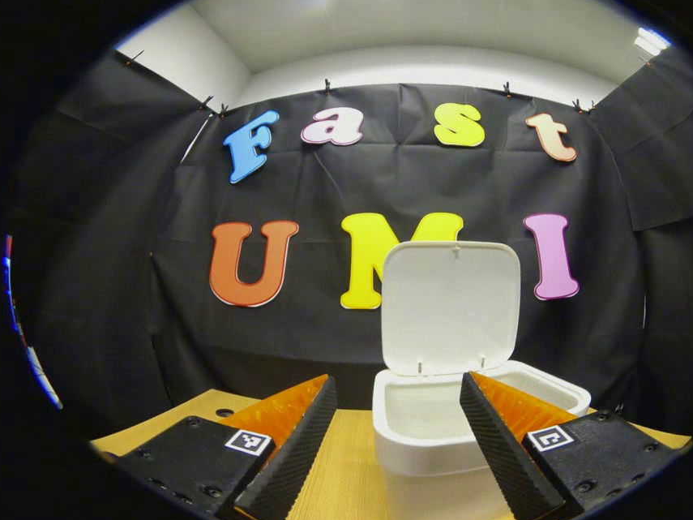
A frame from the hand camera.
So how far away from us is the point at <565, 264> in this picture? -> It's about 58.7cm away.
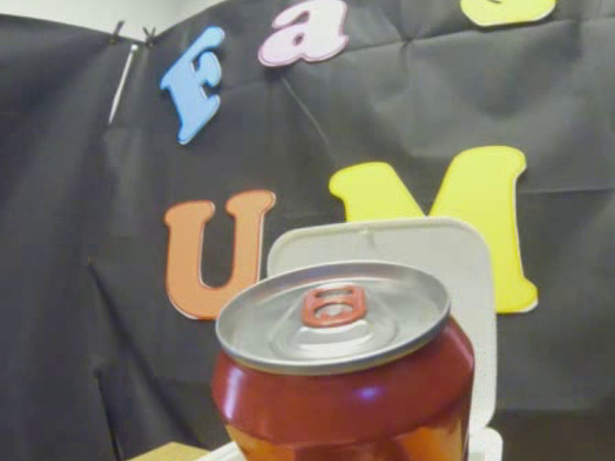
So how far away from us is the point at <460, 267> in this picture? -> It's about 29.8cm away.
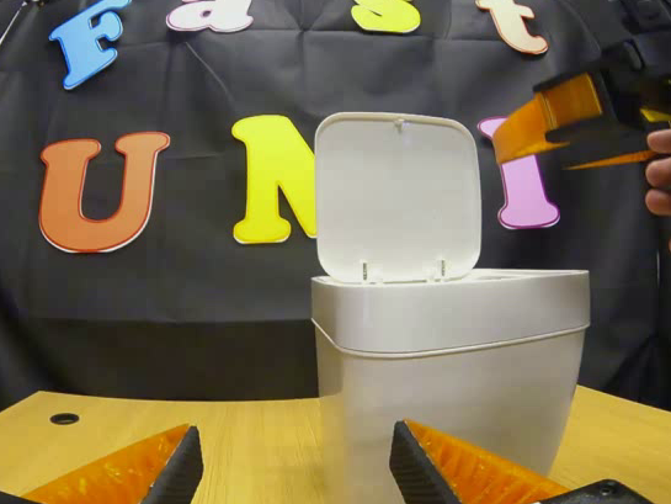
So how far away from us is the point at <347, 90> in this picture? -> It's about 83.8cm away.
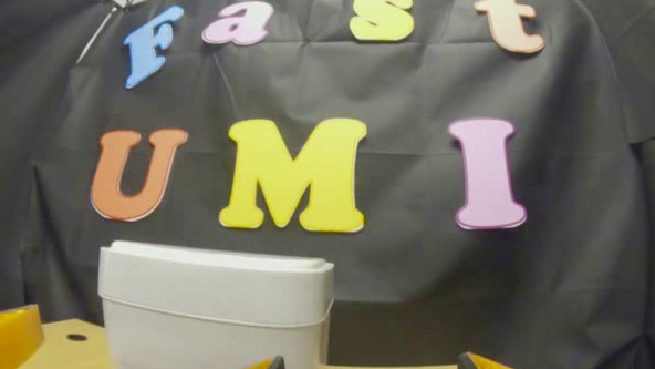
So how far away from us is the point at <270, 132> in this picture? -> It's about 87.2cm away.
